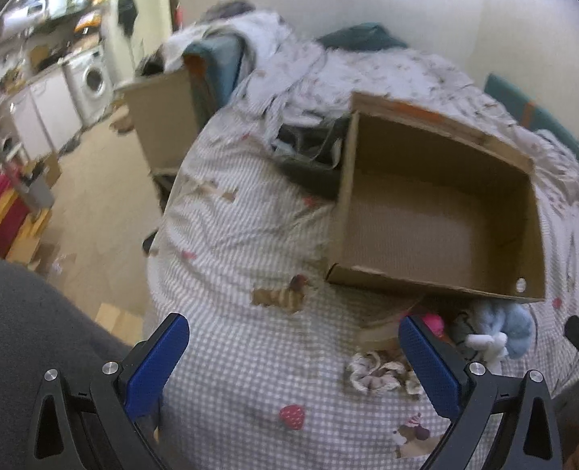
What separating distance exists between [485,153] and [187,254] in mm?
408

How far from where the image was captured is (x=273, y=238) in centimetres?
31.5

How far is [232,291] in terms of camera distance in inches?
10.46

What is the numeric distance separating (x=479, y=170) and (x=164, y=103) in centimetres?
86.8

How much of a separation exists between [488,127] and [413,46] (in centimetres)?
91.7

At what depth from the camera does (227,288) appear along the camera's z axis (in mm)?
268

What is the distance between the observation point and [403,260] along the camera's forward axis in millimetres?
295

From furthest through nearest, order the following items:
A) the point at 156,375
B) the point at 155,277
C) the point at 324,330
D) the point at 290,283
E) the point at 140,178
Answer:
the point at 140,178 → the point at 155,277 → the point at 290,283 → the point at 324,330 → the point at 156,375

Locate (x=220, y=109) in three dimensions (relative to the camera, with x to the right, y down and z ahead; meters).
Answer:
(-0.156, -0.283, 0.497)

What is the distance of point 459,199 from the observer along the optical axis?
321mm

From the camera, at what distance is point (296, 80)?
2.291 ft

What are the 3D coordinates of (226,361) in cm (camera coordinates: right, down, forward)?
(-6.0, 11.8, 20.6)

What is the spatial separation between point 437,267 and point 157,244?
41.8 centimetres

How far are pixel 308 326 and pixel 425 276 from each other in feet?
0.55

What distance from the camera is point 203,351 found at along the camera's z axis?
0.21 m

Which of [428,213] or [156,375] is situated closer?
[156,375]

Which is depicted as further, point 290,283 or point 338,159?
point 338,159

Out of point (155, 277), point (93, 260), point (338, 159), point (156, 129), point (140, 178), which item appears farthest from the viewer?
point (140, 178)

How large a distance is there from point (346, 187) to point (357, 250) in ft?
0.35

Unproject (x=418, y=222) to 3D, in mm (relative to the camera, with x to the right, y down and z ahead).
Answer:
(179, -18, 313)

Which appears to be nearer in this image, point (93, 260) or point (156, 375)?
point (156, 375)

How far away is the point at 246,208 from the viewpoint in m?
0.35

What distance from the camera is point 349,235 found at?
31.1 cm
